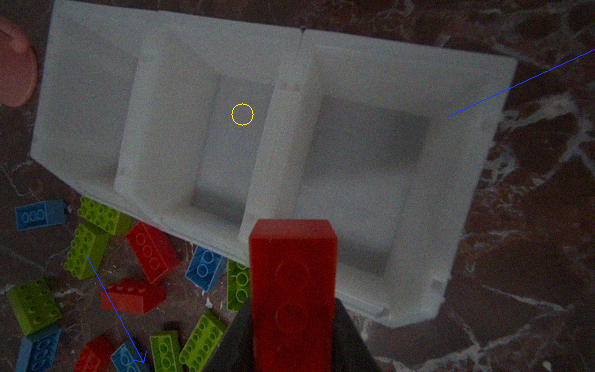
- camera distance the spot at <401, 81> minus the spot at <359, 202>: -6 centimetres.
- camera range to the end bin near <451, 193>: 12 centimetres.
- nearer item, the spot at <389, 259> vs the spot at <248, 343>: The spot at <248, 343>.
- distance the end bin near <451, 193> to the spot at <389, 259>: 9 centimetres.
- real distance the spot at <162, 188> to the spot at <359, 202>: 19 centimetres.
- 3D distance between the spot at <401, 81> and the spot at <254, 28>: 11 centimetres.
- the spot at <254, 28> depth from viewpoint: 15 centimetres.
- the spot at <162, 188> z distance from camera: 20 centimetres.
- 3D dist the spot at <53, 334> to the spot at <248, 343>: 43 centimetres.
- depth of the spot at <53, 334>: 31 centimetres.
